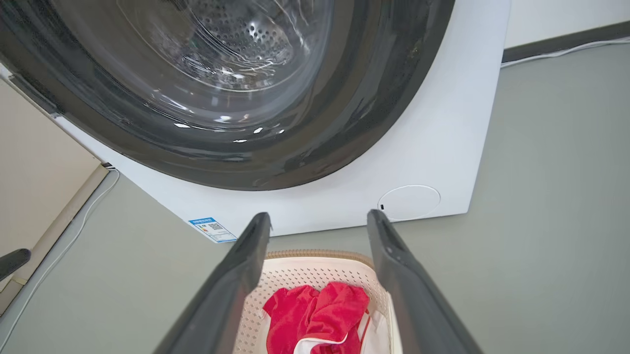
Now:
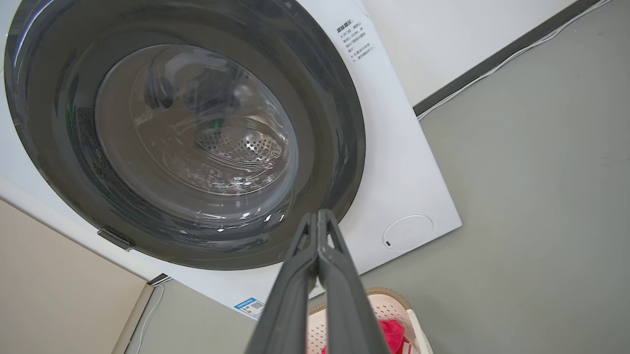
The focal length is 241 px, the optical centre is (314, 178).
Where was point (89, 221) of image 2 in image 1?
[1, 57]
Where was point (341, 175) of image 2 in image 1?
[373, 105]
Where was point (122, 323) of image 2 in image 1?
[66, 198]
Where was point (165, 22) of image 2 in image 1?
out of view
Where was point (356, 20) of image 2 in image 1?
out of view
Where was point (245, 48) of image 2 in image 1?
out of view
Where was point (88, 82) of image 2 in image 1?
out of view
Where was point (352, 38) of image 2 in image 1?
out of view
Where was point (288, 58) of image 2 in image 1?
out of view
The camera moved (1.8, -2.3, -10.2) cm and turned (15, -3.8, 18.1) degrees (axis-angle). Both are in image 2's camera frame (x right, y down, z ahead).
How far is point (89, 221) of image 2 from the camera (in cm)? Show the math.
In image 1: (1, 57)
Lens distortion: too large to triangulate
Estimated depth ≈ 36.5 cm
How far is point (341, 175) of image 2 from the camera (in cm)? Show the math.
In image 1: (373, 105)
Lens distortion: small
With the camera's turn undone = (373, 105) rotated by (-15, 3.8, -18.1) degrees = (371, 152)
Shift in x = 371 - 341 = 30 px
Pixels from centre = 371 - 314 = 57 px
Depth = (focal length * move right - pixels from centre * move ahead) / shift = (241 * 1.8 - 57 * (-10.2)) / 30 = (433.8 - (-581.4)) / 30 = 1015.2 / 30 = 33.8 cm
